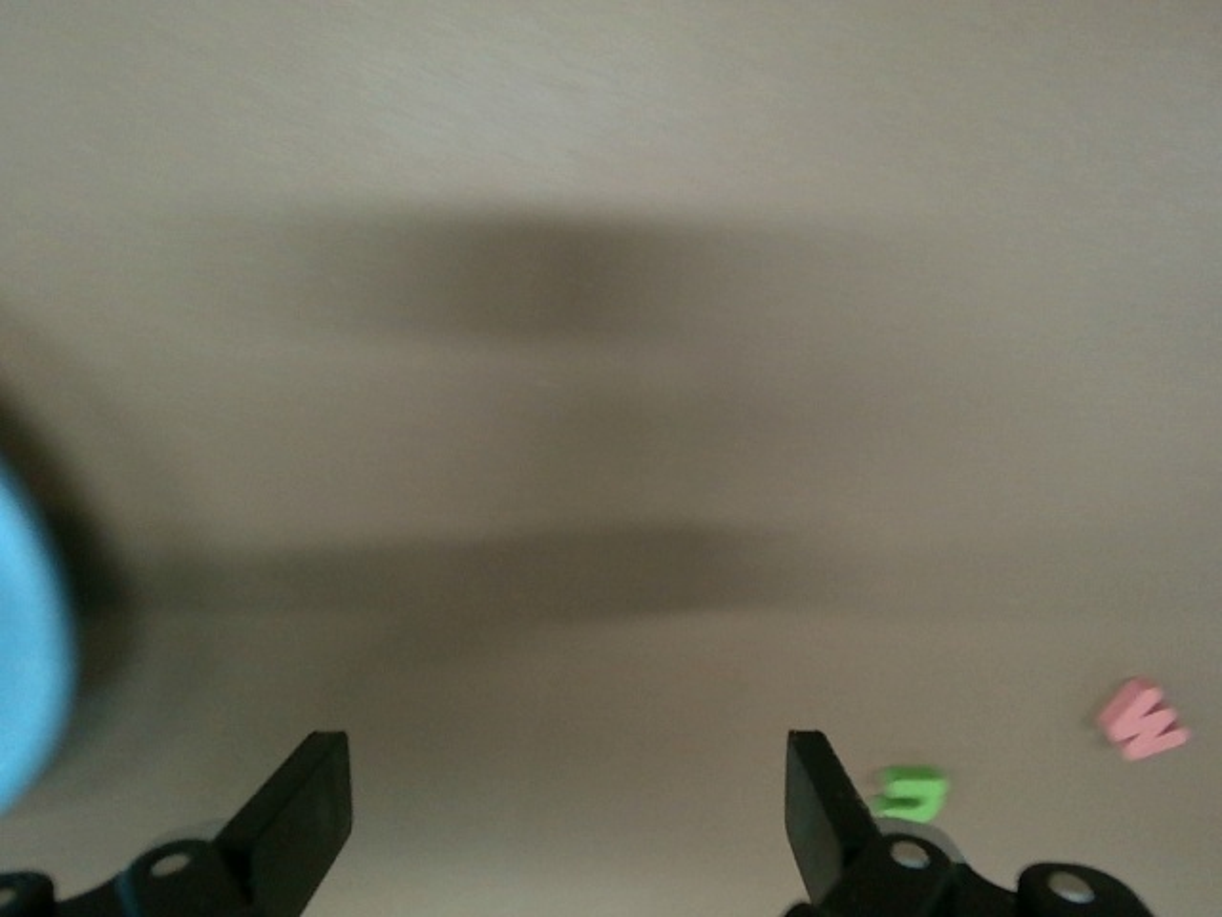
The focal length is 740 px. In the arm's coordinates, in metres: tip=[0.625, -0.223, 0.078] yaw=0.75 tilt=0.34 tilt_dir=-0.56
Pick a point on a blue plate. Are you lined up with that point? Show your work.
Blue plate: at (35, 619)
Spot straight below the gripper: (560, 553)
Gap right in the picture ≈ -0.151 m
Gap up in the picture ≈ 0.001 m
Picture right, in the arm's axes = (cos(yaw), sin(yaw)) = (cos(0.75), sin(0.75)) = (0.732, 0.682)
Picture up, in the arm's axes = (-sin(yaw), cos(yaw)) = (-0.682, 0.732)
Move = gap right × picture right + gap up × picture up = -0.151 × (0.732, 0.682) + 0.001 × (-0.682, 0.732) = (-0.111, -0.102) m
Goal = tip + move = (0.625, -0.223) + (-0.111, -0.102) = (0.514, -0.325) m
Distance to move = √((-0.111)² + (-0.102)²) = 0.151 m
Lined up (within 0.02 m)? 0.151 ≥ 0.02, so no
